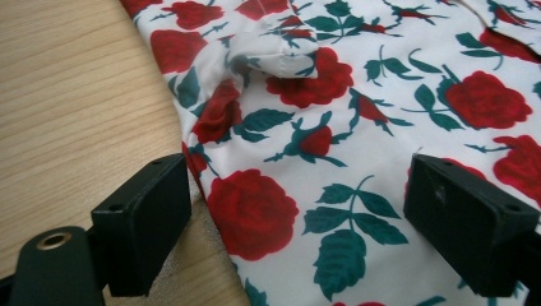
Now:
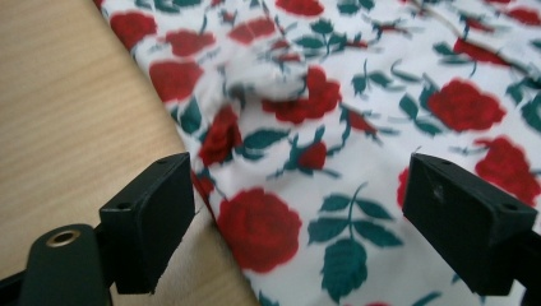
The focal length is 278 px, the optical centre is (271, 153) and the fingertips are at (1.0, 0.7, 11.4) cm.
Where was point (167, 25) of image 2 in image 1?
out of view
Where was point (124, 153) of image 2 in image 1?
[118, 125]
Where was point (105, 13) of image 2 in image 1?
out of view
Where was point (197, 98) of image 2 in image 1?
[196, 70]
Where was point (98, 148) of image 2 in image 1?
[92, 117]
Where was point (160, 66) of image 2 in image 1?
[162, 36]
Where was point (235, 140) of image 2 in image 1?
[234, 119]
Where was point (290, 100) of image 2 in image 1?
[296, 76]
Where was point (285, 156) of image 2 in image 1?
[286, 140]
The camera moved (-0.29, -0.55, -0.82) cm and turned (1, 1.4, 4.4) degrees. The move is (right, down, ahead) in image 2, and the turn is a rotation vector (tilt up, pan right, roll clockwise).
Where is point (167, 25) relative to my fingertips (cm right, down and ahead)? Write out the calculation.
Same point in image 1: out of view, so can't triangulate
Estimated depth ~ 16.5 cm
Right of the camera = (x - centre x) * depth / focal length = (167 - 271) * 16.5 / 278 = -6.2 cm
Down from the camera = (y - centre y) * depth / focal length = (25 - 153) * 16.5 / 278 = -7.6 cm
Offset = (right, down, depth) - fingertips = (-6.2, -7.6, 16.5) - (1.0, 0.7, 11.4) = (-7.2, -8.3, 5.1) cm
Is that point where the fingertips would close? no
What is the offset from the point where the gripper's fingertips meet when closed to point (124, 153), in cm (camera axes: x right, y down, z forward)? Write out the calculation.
Same point in image 1: (118, 125)
Lens distortion: small
With the camera's turn undone = (118, 125) rotated by (-1, -1.4, -4.4) degrees = (108, 142)
Parallax in x = 108 - 124 = -16 px
Pixels from centre = 108 - 271 = -163 px
Depth = (focal length * move right - pixels from centre * move ahead) / parallax = (278 * (-0.29) - (-163) * (-0.82)) / (-16) = (-80.62 - 133.66) / (-16) = -214.28 / (-16) = 13.4 cm
Right of the camera = (x - centre x) * depth / focal length = (124 - 271) * 13.4 / 278 = -7.1 cm
Down from the camera = (y - centre y) * depth / focal length = (153 - 153) * 13.4 / 278 = 0.0 cm
Offset = (right, down, depth) - fingertips = (-7.1, 0.0, 13.4) - (1.0, 0.7, 11.4) = (-8.1, -0.7, 2.0) cm
Is that point where the fingertips would close? no
